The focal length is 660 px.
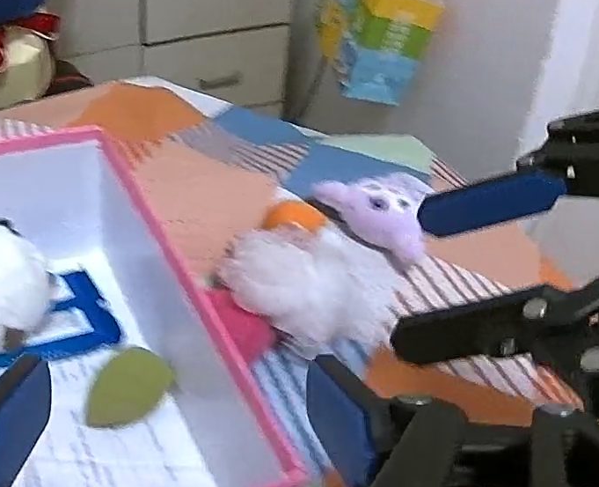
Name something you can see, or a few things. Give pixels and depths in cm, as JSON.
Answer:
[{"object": "fluffy white toy", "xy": [305, 283], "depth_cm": 40.4}, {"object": "tabletop", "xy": [227, 173], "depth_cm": 55.4}, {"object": "pink box", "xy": [208, 328], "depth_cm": 30.3}, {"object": "blue-framed sheet", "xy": [76, 317], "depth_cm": 39.5}, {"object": "lilac plush", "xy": [376, 217], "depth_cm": 52.2}]

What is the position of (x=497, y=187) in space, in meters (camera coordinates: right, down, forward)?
(0.074, -0.020, 0.236)

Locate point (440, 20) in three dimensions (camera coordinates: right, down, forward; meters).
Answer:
(0.234, -0.347, 0.989)

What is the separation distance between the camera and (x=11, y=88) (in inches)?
34.21

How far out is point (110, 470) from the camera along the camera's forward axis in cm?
33.6

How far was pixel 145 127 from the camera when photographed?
626 mm

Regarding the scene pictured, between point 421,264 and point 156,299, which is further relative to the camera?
point 421,264

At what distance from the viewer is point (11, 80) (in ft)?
2.825

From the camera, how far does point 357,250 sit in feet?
1.749

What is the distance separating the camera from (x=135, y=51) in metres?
1.190

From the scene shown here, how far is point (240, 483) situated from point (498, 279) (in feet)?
1.026

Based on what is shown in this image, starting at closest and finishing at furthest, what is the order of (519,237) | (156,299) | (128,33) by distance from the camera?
(156,299) → (519,237) → (128,33)

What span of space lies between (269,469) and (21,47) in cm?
79.4

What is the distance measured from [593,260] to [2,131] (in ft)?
3.526

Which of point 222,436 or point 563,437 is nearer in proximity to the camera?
point 563,437

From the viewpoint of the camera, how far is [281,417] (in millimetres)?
393

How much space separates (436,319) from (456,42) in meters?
0.872

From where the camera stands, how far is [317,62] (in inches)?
54.33
